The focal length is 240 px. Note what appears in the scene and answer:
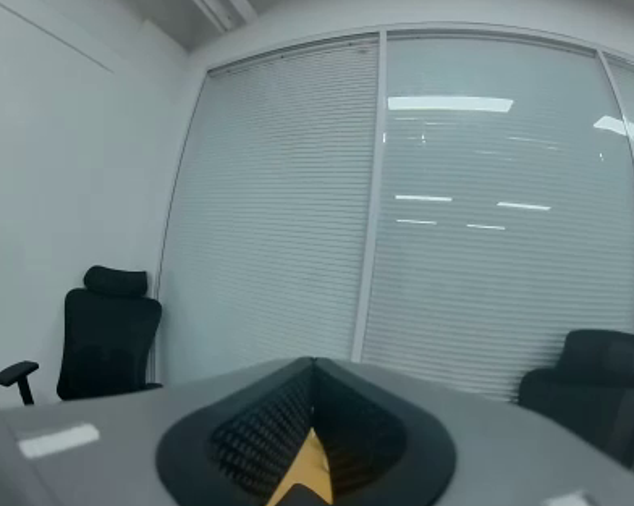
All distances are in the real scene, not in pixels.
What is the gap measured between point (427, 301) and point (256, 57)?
1.523 m

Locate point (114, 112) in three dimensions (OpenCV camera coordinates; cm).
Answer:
(-116.4, -79.8, 102.5)

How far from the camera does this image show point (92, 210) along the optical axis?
1004mm

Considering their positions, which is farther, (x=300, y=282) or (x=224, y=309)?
(x=224, y=309)

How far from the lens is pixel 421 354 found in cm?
79.1

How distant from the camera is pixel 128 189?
1.177 m

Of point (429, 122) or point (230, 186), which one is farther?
point (230, 186)

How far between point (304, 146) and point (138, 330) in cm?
120.2

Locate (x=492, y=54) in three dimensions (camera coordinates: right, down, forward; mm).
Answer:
(776, -859, 743)

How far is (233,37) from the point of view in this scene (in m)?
1.251

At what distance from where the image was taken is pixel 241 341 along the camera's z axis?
1024mm

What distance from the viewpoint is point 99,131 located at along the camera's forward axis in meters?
0.972

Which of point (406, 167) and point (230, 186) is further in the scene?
point (230, 186)

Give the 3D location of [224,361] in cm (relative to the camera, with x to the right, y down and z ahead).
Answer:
(-42.9, 50.8, 104.8)

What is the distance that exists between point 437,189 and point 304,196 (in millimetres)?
512

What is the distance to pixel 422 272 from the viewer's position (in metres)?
0.811

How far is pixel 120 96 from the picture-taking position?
1035mm

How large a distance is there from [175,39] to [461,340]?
2459 mm

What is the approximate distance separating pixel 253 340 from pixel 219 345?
7.81 inches

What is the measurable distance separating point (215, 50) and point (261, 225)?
1.359 meters

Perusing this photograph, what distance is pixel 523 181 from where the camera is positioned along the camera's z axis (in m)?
0.703
